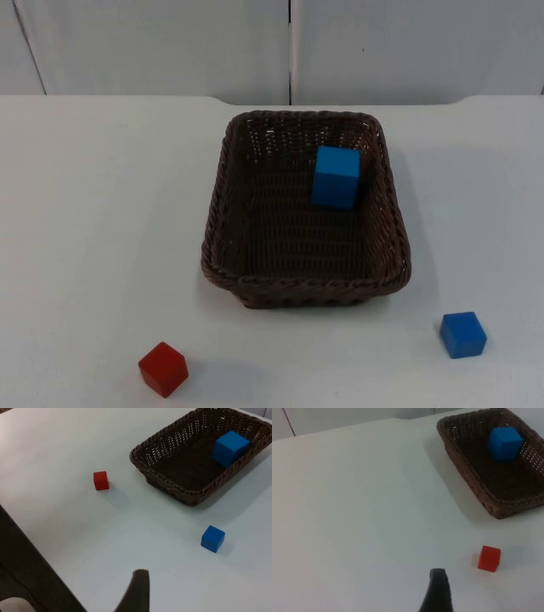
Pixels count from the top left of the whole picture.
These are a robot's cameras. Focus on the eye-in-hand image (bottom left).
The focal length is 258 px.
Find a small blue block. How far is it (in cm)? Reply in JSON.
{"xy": [213, 538], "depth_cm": 44.1}
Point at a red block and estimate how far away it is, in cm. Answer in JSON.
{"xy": [101, 481], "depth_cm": 57.2}
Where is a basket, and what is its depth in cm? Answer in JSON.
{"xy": [170, 485], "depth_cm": 49.2}
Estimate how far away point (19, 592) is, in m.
1.30
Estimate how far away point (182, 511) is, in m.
0.53
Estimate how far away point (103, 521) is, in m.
0.53
